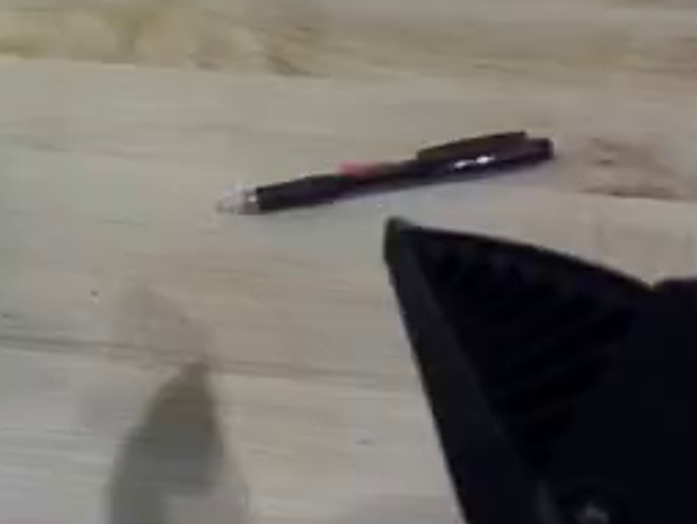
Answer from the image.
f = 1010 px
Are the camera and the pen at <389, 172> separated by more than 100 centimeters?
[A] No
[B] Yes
A

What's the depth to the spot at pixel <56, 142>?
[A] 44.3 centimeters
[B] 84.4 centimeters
A

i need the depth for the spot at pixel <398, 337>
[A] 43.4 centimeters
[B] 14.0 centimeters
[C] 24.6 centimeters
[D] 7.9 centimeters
A

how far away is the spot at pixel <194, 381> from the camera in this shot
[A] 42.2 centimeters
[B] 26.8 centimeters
A

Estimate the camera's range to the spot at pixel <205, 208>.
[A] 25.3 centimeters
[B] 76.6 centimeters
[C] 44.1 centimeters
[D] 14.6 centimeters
C

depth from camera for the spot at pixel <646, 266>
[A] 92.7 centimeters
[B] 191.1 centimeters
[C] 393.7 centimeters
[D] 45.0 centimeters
D

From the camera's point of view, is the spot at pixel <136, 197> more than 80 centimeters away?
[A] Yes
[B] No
B

